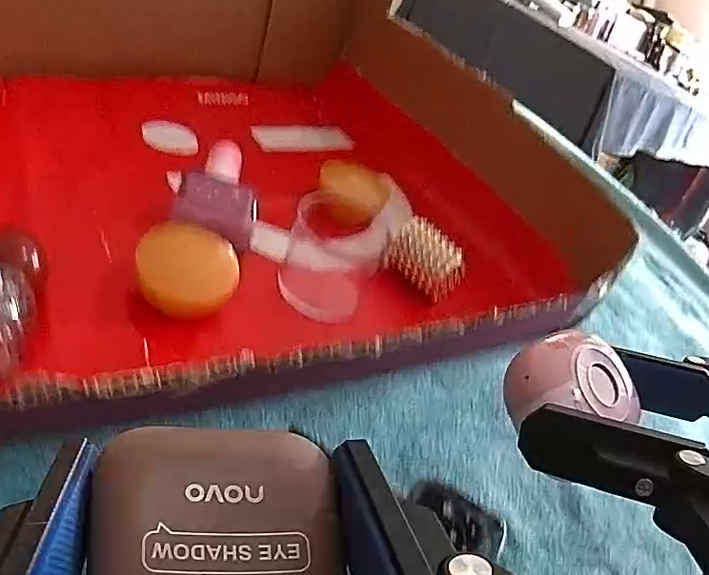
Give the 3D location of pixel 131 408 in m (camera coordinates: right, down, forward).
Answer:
(-0.060, 0.034, 0.151)

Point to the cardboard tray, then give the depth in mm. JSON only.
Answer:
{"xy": [504, 108], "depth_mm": 307}

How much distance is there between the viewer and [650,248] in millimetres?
447

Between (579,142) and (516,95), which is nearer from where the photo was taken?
(579,142)

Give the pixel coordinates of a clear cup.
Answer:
(323, 260)

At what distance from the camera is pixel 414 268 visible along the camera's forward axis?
0.865ft

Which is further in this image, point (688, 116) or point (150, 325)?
point (688, 116)

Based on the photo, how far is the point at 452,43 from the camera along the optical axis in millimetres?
1431

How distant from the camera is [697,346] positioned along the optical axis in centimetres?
34.9

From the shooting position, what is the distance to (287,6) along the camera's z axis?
36.3 centimetres

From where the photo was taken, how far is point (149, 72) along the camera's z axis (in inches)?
13.66

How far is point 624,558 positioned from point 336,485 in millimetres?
161

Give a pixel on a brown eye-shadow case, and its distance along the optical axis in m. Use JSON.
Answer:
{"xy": [218, 545], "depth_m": 0.095}

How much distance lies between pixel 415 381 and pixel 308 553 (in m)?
0.14

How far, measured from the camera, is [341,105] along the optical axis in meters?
0.40

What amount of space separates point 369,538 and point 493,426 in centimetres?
14.8

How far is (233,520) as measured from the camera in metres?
0.10

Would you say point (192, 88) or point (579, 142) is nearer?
point (192, 88)

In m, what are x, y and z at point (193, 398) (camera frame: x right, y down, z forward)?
(-0.045, 0.031, 0.160)

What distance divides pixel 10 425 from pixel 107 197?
5.52 inches
